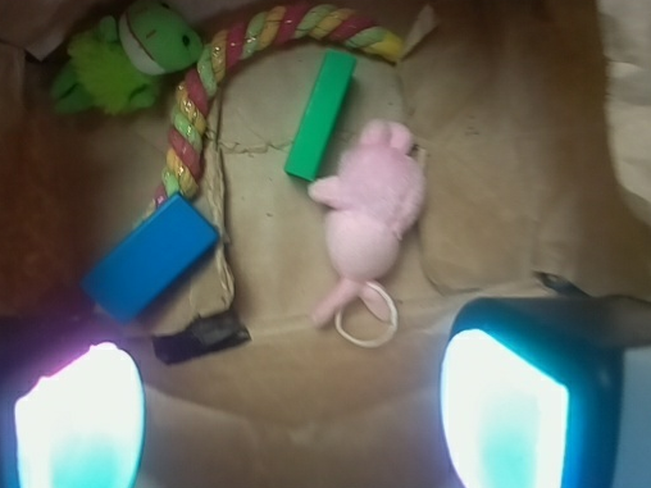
**Determine the physical width of the blue block at column 150, row 256.
a: 3.2 cm b: 6.6 cm**
a

**need width of the green block at column 321, row 114
[centimetres]**
1.6 cm.

**How far would I have to move to get from the frog plush at column 130, row 51 to the pink plush toy at column 373, row 206 in a straight line?
a: 13.4 cm b: 19.3 cm**
a

**Please, the length of the blue block at column 150, row 256?
a: 14.1 cm b: 6.4 cm c: 4.3 cm d: 9.5 cm**
b

